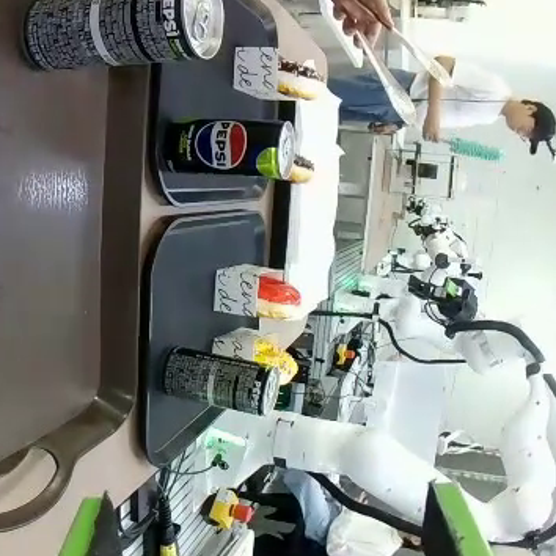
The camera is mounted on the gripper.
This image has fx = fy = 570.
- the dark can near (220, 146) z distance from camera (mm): 473
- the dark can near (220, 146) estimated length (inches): 4.7
